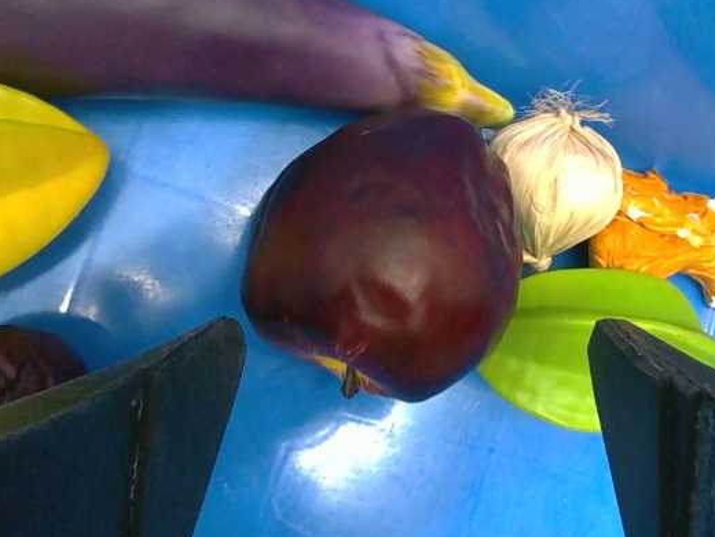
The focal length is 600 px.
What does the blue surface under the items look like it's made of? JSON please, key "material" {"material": "plastic"}
Give me the depth of the purple eggplant at [139, 8]. Use cm. Roughly is fine. About 15 cm.
the depth at the dark red round fruit at [388, 249] (cm)? Roughly is fine. Roughly 14 cm from the viewpoint.
camera to point [311, 398] distance pls
Use cm. Roughly is fine. 21 cm or so.
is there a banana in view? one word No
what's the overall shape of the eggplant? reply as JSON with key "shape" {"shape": "elongated"}
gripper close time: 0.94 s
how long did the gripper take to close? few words 0.94 s
